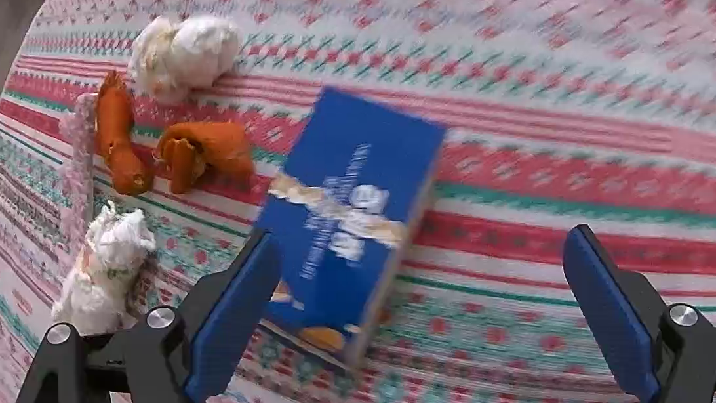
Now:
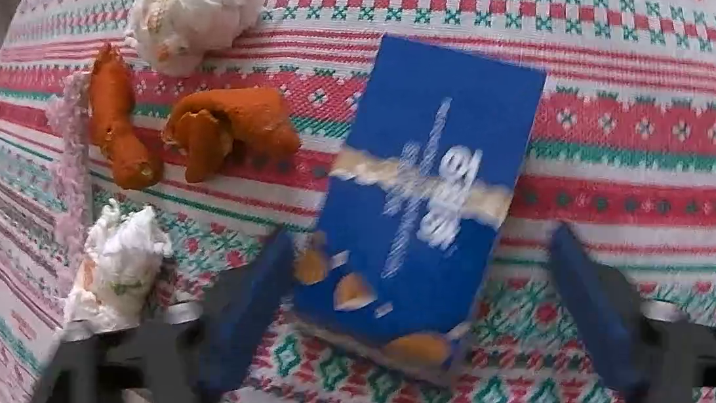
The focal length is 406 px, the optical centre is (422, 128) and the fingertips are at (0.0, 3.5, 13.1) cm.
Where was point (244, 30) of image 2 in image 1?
[222, 73]
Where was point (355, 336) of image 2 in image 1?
[279, 322]
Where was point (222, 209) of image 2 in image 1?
[195, 217]
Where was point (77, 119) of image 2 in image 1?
[85, 133]
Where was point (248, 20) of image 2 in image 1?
[225, 65]
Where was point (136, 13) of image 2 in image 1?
[138, 50]
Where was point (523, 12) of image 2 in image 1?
[445, 72]
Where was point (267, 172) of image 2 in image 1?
[231, 191]
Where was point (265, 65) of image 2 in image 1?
[237, 103]
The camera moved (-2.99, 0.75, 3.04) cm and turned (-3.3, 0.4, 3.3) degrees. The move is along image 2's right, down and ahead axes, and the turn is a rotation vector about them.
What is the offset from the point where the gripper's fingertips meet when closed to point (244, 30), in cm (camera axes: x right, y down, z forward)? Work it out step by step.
In image 1: (222, 73)
Lens distortion: too large to triangulate
Depth ≈ 15.5 cm
Right of the camera ≈ -7.5 cm
Down from the camera ≈ -4.1 cm
From the fingertips = (right, down, depth) - fingertips = (-7.5, -4.1, 15.5) - (0.0, 3.5, 13.1) = (-7.5, -7.6, 2.4) cm
Between the fingers? no
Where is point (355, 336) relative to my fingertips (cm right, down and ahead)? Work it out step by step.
In image 1: (279, 322)
Lens distortion: too large to triangulate
Depth ≈ 10.2 cm
Right of the camera ≈ -1.9 cm
Down from the camera ≈ 5.8 cm
From the fingertips = (right, down, depth) - fingertips = (-1.9, 5.8, 10.2) - (0.0, 3.5, 13.1) = (-1.9, 2.3, -2.9) cm
Between the fingers? maybe
